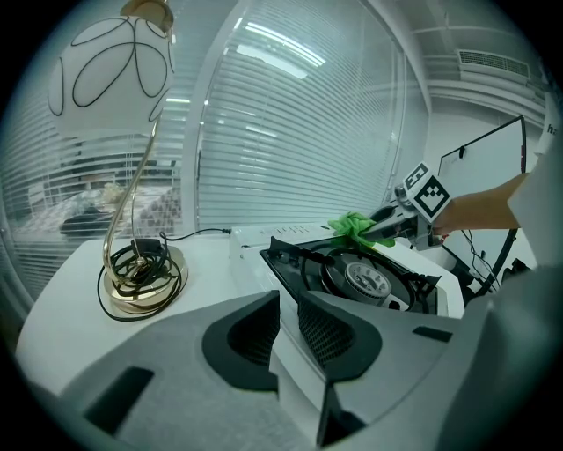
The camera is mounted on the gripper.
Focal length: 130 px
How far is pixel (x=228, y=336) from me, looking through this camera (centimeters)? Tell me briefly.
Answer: The camera sees pixel (x=228, y=336) at a depth of 4.9 centimeters.
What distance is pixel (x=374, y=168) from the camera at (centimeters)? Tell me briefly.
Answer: Pixel (x=374, y=168) sits 65.2 centimeters from the camera.
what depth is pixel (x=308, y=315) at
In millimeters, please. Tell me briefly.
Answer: The camera is separated from pixel (x=308, y=315) by 89 millimeters.
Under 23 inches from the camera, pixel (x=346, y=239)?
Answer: yes
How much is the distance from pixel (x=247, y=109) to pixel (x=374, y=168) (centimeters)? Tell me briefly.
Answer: Pixel (x=374, y=168) lies at a distance from pixel (x=247, y=109) of about 72.0 centimeters.
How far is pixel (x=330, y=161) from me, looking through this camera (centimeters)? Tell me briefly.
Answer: Seen from the camera, pixel (x=330, y=161) lies at a depth of 49.1 centimeters.
